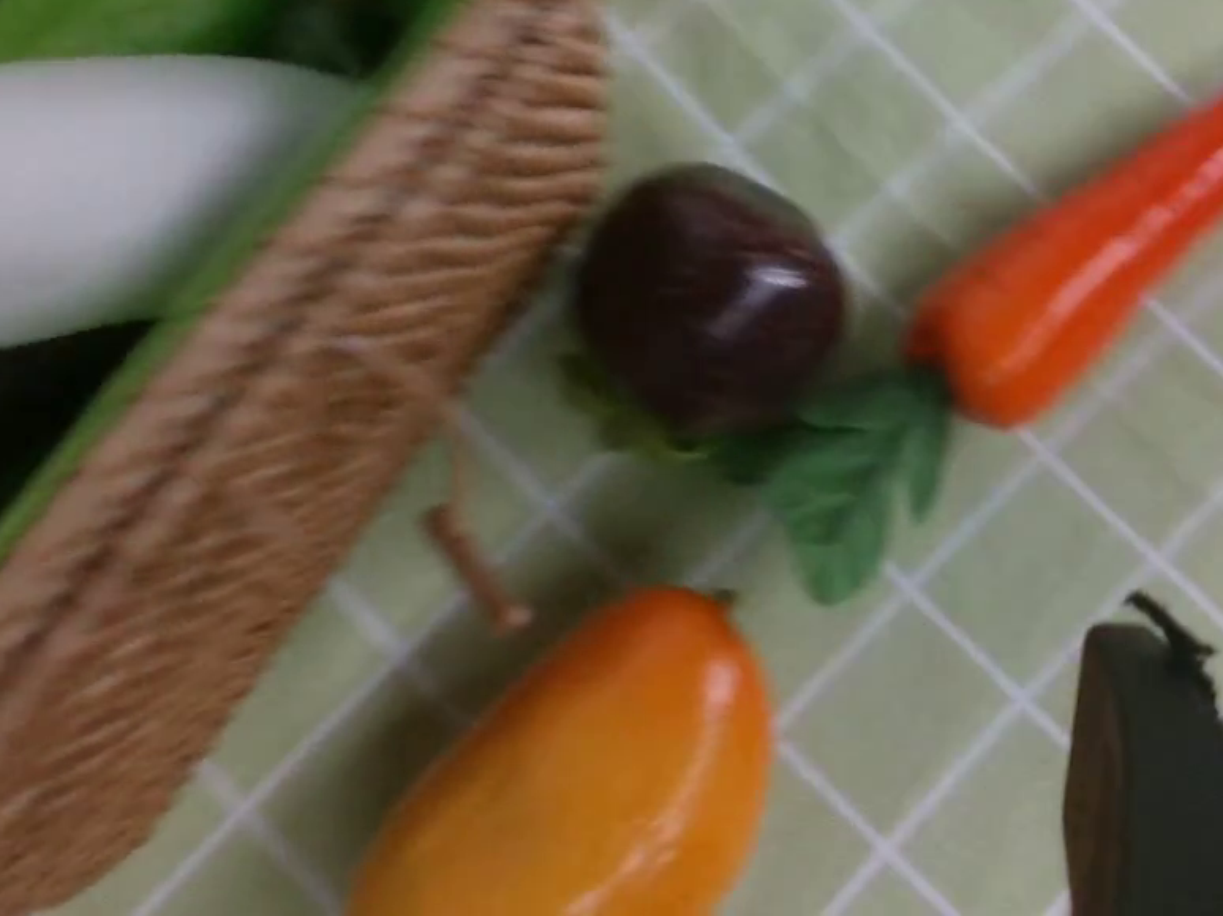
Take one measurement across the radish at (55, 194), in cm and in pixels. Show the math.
Real span ≈ 5.2 cm
Edges: (33, 59), (77, 328)
Apparent span = sqrt((77 - 33)^2 + (328 - 59)^2) = 273 px
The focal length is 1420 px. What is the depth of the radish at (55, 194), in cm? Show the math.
Distance from the camera = focal length * real span / apparent span = 1420 * 5.2 / 273 = 27.0 cm
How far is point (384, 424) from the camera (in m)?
0.308
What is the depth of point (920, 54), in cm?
39.1
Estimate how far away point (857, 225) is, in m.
0.377
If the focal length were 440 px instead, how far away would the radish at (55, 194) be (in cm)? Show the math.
Distance from the camera = focal length * real span / apparent span = 440 * 5.2 / 273 = 8.4 cm
